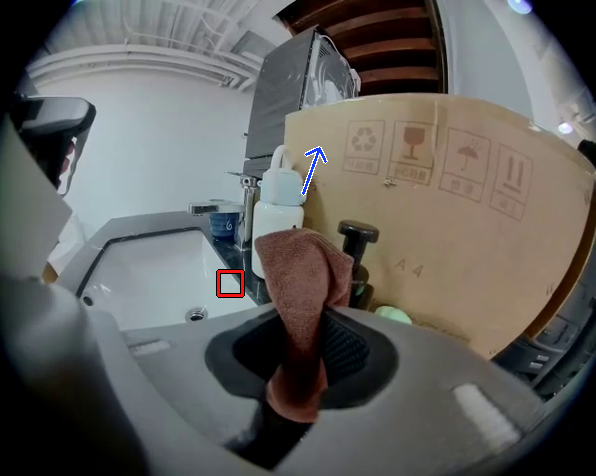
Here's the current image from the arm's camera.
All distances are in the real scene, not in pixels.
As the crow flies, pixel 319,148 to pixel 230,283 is 287 millimeters.
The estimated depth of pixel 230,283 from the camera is 244 millimeters.
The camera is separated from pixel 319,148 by 200 millimeters.
